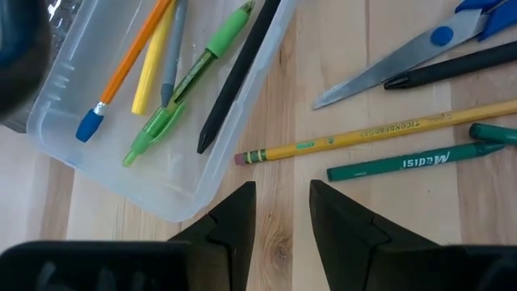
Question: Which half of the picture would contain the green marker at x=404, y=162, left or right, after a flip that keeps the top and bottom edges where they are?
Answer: left

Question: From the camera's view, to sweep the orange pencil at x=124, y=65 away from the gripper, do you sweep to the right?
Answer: no

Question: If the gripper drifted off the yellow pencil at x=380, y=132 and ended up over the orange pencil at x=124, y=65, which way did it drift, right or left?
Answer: left

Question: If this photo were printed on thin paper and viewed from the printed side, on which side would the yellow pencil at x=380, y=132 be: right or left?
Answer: right

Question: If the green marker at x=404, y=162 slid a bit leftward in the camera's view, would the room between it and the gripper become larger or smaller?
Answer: smaller

